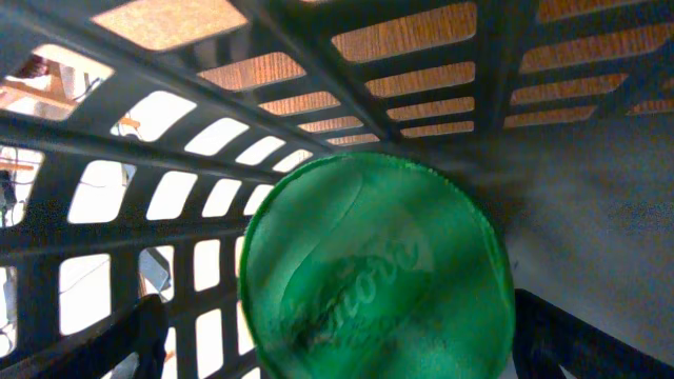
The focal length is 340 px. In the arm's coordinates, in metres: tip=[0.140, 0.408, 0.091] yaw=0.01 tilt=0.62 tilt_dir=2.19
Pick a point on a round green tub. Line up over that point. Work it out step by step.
Round green tub: at (374, 263)
Where the gripper would land: (335, 310)
Gap right in the image ≈ 0.015 m
Gap up in the image ≈ 0.017 m
Image right, in the arm's axes = (cos(yaw), sin(yaw)) = (cos(0.01), sin(0.01)) = (1.000, 0.010)
Image up, in the arm's axes = (-sin(yaw), cos(yaw)) = (-0.010, 1.000)
Move = gap right × image right + gap up × image up = 0.015 × (1.000, 0.010) + 0.017 × (-0.010, 1.000) = (0.015, 0.017) m
Goal = tip + move = (0.140, 0.408) + (0.015, 0.017) = (0.155, 0.425) m
Length of the move = √(0.015² + 0.017²) = 0.023 m
Lined up to begin with (within 0.02 m)? 0.023 ≥ 0.02, so no
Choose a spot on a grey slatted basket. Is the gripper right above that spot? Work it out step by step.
Grey slatted basket: at (590, 211)
Where the gripper would land: (335, 310)
Gap right in the image ≈ 0.077 m
Gap up in the image ≈ 0.028 m
Image right, in the arm's axes = (cos(yaw), sin(yaw)) = (cos(0.01), sin(0.01)) = (1.000, 0.010)
Image up, in the arm's axes = (-sin(yaw), cos(yaw)) = (-0.010, 1.000)
Move = gap right × image right + gap up × image up = 0.077 × (1.000, 0.010) + 0.028 × (-0.010, 1.000) = (0.077, 0.029) m
Goal = tip + move = (0.140, 0.408) + (0.077, 0.029) = (0.217, 0.437) m
Length of the move = √(0.077² + 0.029²) = 0.082 m
Lined up (within 0.02 m)? 0.082 ≥ 0.02, so no
